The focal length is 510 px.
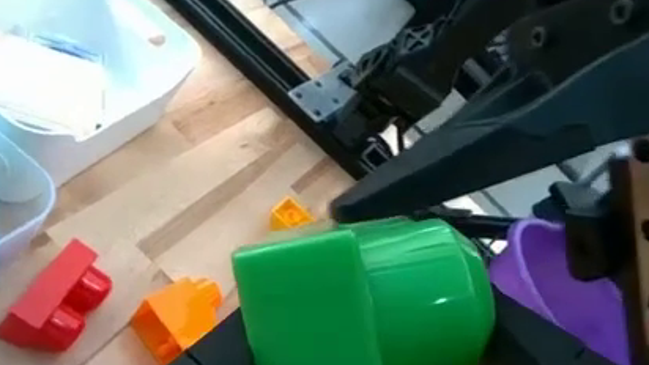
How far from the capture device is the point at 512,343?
0.253 ft

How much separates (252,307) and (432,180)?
44mm

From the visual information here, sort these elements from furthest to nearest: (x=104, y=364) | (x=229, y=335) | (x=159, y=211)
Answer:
(x=159, y=211) > (x=104, y=364) > (x=229, y=335)

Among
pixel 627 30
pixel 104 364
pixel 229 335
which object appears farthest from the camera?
pixel 104 364

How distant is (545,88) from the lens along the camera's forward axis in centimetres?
12.6

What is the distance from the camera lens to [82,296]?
0.31m

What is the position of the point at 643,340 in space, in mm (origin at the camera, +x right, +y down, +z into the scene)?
(88, 44, 138)

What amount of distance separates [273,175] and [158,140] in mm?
120

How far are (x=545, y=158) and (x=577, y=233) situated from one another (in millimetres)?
58

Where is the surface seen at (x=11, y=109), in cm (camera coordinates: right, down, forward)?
(-20.7, -4.8, 33.7)

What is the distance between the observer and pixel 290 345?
7.3cm

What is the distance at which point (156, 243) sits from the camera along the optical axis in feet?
1.27

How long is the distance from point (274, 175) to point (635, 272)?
410mm

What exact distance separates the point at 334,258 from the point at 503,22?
45.1cm

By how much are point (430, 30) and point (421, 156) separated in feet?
1.43

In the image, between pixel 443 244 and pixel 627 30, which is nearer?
pixel 443 244

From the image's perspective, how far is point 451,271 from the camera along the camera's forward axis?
0.263 ft

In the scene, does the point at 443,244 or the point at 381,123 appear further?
the point at 381,123

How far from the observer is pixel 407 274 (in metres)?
0.08

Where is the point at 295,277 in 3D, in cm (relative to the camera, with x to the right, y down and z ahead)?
(-0.4, 1.4, 7.4)

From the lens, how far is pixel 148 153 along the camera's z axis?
1.450ft

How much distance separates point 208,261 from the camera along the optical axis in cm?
40.5

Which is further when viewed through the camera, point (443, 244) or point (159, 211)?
point (159, 211)
